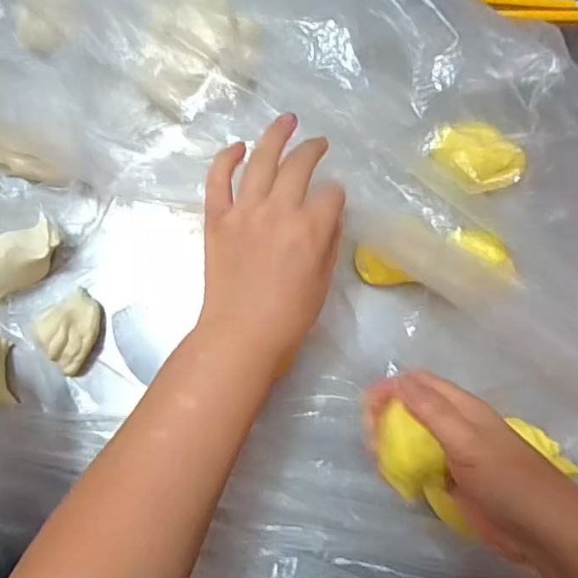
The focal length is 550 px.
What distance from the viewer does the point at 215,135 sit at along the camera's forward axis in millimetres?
405

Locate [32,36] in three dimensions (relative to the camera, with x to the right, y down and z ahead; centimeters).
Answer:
(-21.4, -21.0, 43.1)

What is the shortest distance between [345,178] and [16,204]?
0.270 m

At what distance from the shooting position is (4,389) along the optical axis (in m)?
0.434

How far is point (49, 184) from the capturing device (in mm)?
436

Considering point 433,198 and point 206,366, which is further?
point 433,198

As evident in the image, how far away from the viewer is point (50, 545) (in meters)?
0.275

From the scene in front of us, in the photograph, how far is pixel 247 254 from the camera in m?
0.318

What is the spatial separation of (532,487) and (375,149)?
25.0 centimetres

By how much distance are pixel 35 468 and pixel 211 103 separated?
335 mm

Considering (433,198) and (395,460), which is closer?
(395,460)

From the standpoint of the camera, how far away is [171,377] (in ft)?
1.016

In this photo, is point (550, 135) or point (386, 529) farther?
point (386, 529)

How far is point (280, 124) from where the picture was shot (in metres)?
0.337

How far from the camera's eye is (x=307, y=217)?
0.315 meters

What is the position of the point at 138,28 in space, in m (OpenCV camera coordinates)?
(-0.116, -0.200, 0.406)

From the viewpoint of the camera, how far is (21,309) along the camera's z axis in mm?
437

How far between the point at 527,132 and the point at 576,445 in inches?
9.31

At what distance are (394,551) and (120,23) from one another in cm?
45.7

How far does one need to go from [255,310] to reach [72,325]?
187 millimetres

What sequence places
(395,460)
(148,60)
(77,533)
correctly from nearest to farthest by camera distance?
(77,533) < (395,460) < (148,60)

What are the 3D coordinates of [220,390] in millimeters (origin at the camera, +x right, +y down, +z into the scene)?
(-40, 57, 307)

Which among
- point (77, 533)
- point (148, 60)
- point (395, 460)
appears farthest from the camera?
point (148, 60)
